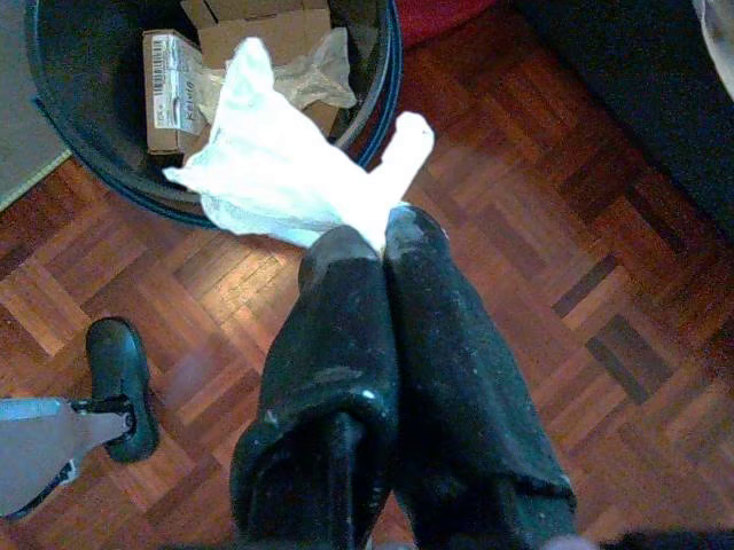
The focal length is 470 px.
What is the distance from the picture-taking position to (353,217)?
8.4 centimetres

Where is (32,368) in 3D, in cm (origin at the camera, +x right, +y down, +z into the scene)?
(-45.5, 13.2, 63.2)

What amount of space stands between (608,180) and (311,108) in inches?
18.56

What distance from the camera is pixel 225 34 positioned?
19.99 inches

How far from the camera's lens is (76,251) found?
2.096 ft

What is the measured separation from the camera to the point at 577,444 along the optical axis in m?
0.691

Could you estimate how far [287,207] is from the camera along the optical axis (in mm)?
92

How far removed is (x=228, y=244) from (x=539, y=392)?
50.4 centimetres

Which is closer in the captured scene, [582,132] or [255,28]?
[255,28]

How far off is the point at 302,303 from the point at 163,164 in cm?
49.5

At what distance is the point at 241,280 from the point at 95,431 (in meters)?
0.252

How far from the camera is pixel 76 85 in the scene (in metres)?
0.399

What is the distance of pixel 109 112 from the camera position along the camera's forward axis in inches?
17.60

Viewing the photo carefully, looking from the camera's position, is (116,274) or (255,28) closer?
(255,28)

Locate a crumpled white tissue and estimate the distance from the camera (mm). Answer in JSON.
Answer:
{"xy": [287, 173], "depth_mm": 90}

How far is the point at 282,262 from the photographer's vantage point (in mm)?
654

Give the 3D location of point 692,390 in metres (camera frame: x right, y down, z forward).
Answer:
(0.503, 0.182, 0.706)

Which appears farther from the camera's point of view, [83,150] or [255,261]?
[255,261]
